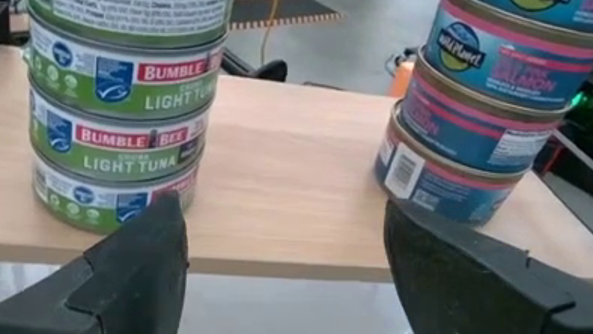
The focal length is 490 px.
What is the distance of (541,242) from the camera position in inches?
13.07

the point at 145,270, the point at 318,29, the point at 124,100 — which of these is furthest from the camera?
the point at 318,29

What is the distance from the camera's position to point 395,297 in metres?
0.452

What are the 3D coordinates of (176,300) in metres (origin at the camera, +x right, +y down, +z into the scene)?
(-0.023, 0.026, 0.094)

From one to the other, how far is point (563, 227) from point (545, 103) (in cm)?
13.8

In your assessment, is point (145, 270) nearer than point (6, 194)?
Yes

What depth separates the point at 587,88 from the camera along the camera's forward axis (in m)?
2.428

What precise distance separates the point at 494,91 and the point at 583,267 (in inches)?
5.70

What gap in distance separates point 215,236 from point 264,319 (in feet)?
0.574

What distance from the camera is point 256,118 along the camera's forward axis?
1.134 ft

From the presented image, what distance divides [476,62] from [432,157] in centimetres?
5.8

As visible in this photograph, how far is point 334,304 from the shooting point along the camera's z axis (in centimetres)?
42.7

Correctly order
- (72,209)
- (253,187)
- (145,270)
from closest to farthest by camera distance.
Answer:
(145,270)
(72,209)
(253,187)

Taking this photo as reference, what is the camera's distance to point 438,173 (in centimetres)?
28.3

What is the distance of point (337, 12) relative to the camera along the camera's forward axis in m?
3.953

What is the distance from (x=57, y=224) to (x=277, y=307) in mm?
230

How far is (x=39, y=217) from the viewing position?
0.217m

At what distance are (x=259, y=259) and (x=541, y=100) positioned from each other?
161mm

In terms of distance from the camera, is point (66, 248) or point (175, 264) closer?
point (175, 264)

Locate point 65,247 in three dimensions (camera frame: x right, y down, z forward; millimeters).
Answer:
(-102, 36, 208)

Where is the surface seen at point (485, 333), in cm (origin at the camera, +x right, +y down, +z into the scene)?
(2.7, 2.4, 7.5)

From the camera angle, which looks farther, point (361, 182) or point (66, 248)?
point (361, 182)

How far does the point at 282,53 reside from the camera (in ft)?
9.911
